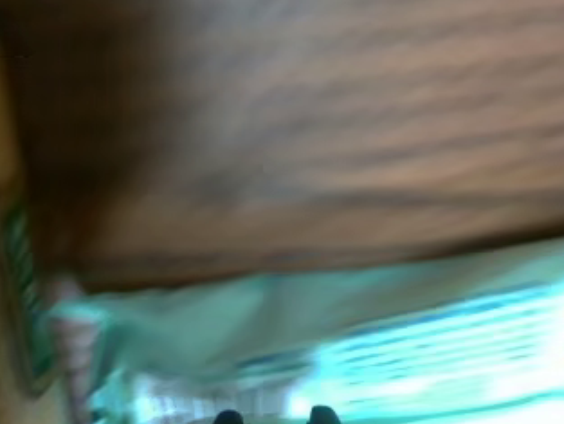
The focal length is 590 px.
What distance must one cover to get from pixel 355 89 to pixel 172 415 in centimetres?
6.6

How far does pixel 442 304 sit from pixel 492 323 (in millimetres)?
10

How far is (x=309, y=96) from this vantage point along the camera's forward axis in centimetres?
10.3

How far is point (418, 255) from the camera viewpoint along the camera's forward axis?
0.397ft

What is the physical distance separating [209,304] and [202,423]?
0.021 m

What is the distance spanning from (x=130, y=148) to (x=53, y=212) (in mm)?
17

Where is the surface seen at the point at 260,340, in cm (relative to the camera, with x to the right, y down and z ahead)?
(-0.4, 2.2, 9.9)

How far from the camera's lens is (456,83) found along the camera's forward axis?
110mm

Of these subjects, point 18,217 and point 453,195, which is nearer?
point 18,217

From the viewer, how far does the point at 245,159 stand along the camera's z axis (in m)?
0.104

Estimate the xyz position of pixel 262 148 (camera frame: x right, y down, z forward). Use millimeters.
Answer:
(-4, -11, 104)

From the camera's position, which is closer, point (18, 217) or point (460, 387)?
point (18, 217)

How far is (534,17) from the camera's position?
0.110m

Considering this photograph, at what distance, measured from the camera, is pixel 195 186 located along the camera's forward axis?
0.103m

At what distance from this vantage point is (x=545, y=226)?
12.8cm

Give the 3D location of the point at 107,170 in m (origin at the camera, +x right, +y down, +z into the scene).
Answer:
(-0.029, -0.007, 0.098)

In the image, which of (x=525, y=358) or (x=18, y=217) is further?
(x=525, y=358)

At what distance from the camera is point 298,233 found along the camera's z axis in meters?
0.112

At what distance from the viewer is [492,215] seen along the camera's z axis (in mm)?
123

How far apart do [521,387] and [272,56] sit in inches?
3.03

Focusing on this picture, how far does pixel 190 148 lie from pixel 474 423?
0.246 ft
